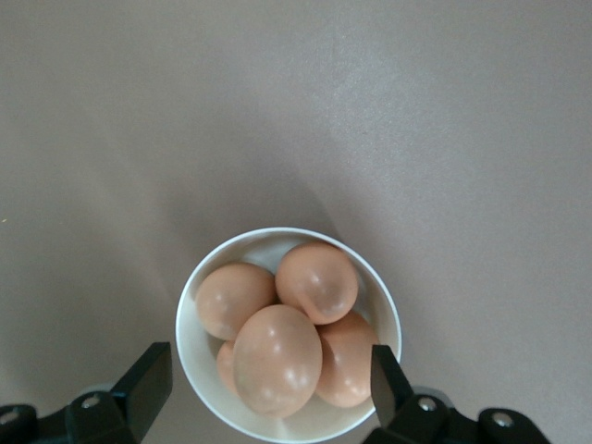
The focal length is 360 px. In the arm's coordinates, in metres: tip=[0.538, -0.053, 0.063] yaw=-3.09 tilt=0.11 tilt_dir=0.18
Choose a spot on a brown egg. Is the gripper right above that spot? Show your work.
Brown egg: pixel (278, 353)
Spot straight below the gripper: (274, 353)
Error right in the image ≈ 0.003 m
Error up in the image ≈ 0.002 m
Image right, in the arm's axes = (cos(yaw), sin(yaw)) = (cos(-3.09), sin(-3.09)) = (-0.999, -0.052)
Image up, in the arm's axes = (-sin(yaw), cos(yaw)) = (0.052, -0.999)
Move = error right × image right + error up × image up = 0.003 × (-0.999, -0.052) + 0.002 × (0.052, -0.999) = (-0.003, -0.002) m
Target = tip + move = (0.538, -0.053) + (-0.003, -0.002) = (0.535, -0.055) m
Length of the move = √((-0.003)² + (-0.002)²) = 0.004 m
Lined up (within 0.02 m)? 0.004 < 0.02, so yes
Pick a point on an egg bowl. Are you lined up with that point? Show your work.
Egg bowl: pixel (319, 421)
Spot straight below the gripper: (274, 353)
Error right in the image ≈ 0.019 m
Error up in the image ≈ -0.055 m
Image right, in the arm's axes = (cos(yaw), sin(yaw)) = (cos(-3.09), sin(-3.09)) = (-0.999, -0.052)
Image up, in the arm's axes = (-sin(yaw), cos(yaw)) = (0.052, -0.999)
Move = error right × image right + error up × image up = 0.019 × (-0.999, -0.052) + (-0.055) × (0.052, -0.999) = (-0.022, 0.054) m
Target = tip + move = (0.538, -0.053) + (-0.022, 0.054) = (0.516, 0.001) m
Length of the move = √((-0.022)² + 0.054²) = 0.058 m
Lined up (within 0.02 m)? 0.058 ≥ 0.02, so no
